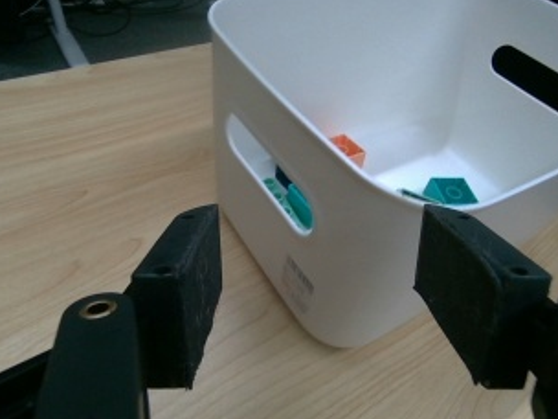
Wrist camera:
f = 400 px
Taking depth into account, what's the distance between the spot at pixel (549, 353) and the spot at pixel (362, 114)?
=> approx. 32.3 cm
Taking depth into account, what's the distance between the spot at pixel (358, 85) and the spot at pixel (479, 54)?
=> approx. 10.9 cm
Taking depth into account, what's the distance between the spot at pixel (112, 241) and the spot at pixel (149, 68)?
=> approx. 22.8 cm
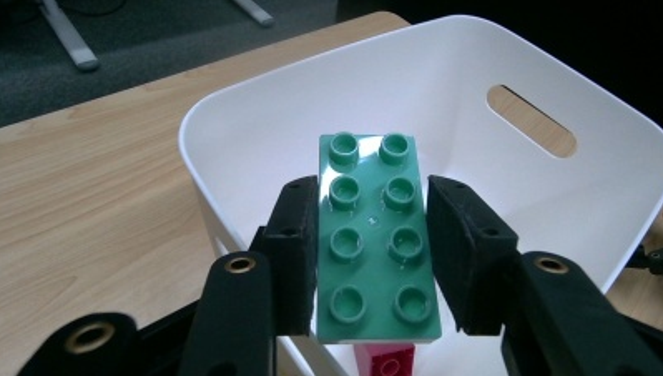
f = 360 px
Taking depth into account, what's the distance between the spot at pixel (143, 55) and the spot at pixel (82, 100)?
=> approx. 30.8 cm
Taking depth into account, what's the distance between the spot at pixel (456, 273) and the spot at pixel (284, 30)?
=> approx. 176.7 cm
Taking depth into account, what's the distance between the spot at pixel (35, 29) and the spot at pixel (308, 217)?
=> approx. 182.9 cm
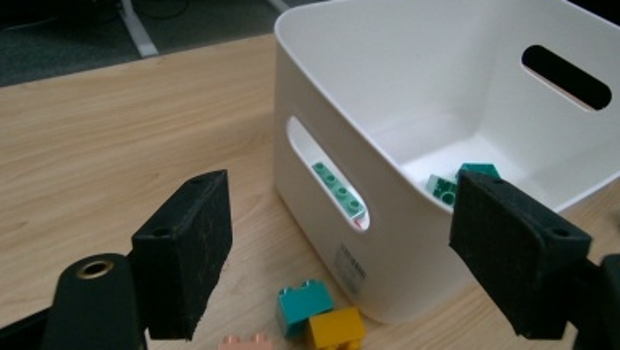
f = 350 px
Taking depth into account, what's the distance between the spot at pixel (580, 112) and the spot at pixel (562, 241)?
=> approx. 30.6 cm
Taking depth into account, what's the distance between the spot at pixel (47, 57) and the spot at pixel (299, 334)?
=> approx. 165.5 cm
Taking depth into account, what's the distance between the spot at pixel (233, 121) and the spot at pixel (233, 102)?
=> approx. 3.1 cm
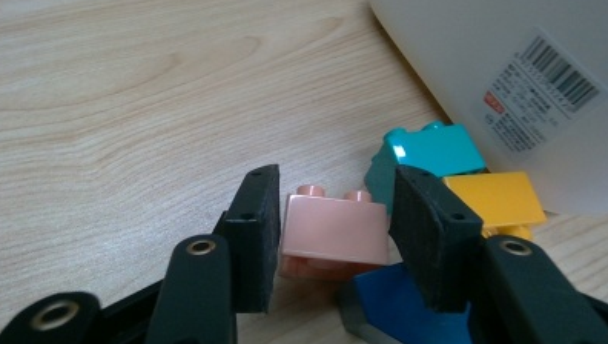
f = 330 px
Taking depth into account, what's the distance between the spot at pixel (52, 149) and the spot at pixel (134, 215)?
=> approx. 4.7 cm
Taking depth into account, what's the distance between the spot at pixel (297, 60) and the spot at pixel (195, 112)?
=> approx. 5.9 cm
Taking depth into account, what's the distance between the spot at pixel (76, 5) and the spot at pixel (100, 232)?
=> approx. 12.9 cm
